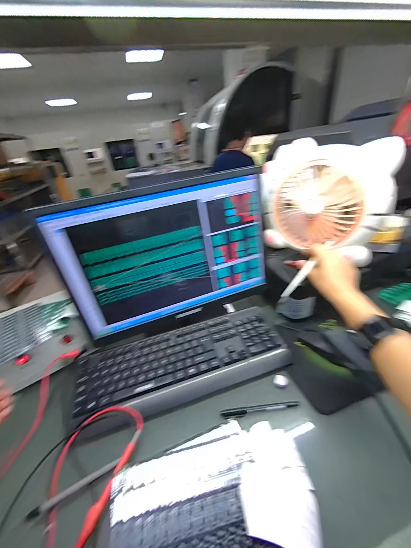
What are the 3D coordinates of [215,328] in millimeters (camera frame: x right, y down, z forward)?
(22, 126, 492)

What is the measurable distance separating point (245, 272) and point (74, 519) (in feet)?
1.604

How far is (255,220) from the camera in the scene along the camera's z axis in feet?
1.580

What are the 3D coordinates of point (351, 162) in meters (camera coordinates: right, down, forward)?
(0.291, -0.222, 0.421)

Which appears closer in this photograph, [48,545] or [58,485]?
[48,545]

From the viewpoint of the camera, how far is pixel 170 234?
0.436m

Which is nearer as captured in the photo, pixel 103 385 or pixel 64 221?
pixel 64 221

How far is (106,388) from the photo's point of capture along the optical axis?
0.408 m

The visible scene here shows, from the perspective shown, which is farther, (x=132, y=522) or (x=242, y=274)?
(x=242, y=274)

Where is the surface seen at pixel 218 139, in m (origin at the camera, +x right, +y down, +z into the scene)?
(0.130, -1.397, 2.204)

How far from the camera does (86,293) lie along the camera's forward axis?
1.377 ft

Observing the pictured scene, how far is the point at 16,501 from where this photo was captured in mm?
300

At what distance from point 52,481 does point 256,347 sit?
1.296 feet

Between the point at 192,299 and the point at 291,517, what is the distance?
0.372m

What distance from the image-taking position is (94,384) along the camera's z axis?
41.4cm

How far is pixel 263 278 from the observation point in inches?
21.07

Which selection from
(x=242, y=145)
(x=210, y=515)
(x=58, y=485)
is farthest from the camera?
(x=242, y=145)

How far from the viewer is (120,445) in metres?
0.354

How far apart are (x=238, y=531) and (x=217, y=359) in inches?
9.36

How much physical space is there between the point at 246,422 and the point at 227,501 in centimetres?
11.1

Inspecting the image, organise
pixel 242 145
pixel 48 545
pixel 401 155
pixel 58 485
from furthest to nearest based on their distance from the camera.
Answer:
pixel 242 145
pixel 401 155
pixel 58 485
pixel 48 545

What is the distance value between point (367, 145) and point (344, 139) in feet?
3.847

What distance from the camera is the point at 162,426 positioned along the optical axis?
14.16 inches
